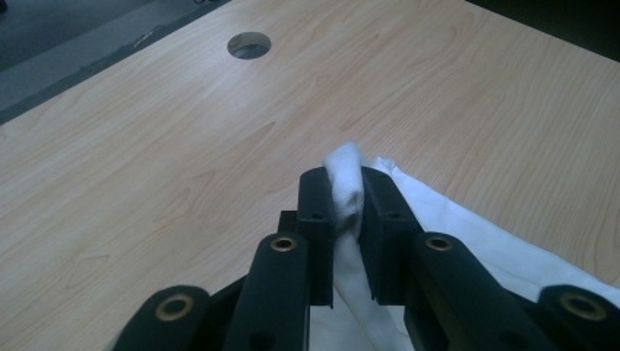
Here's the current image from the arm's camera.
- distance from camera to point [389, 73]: 33.3 cm.
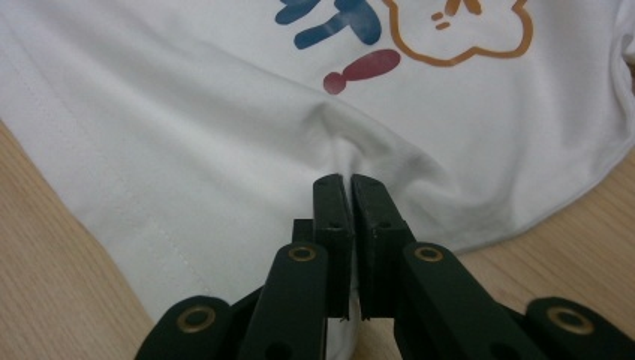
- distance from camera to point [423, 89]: 12.6 cm.
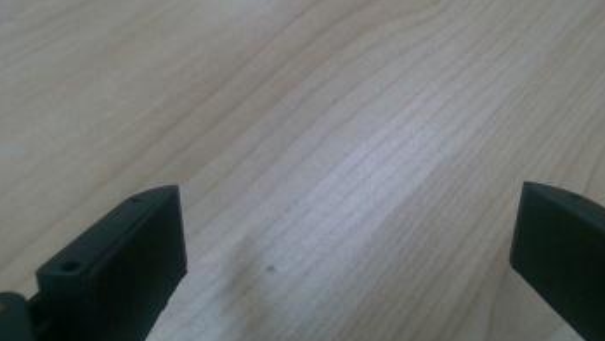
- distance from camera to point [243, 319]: 11.8 cm.
